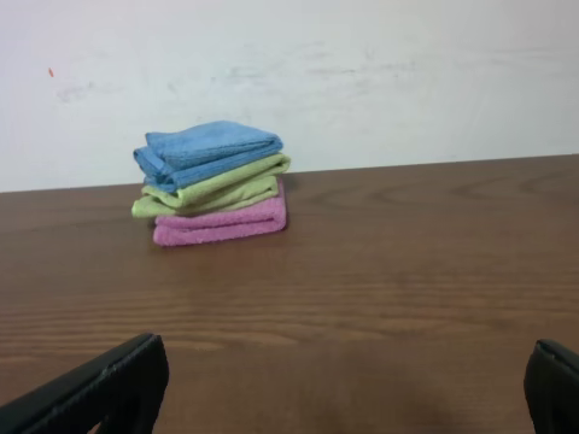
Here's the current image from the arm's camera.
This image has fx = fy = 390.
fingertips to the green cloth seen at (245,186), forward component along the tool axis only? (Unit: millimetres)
380 millimetres

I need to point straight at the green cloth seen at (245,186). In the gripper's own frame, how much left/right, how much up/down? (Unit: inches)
Left 4.8 inches / down 4.2 inches

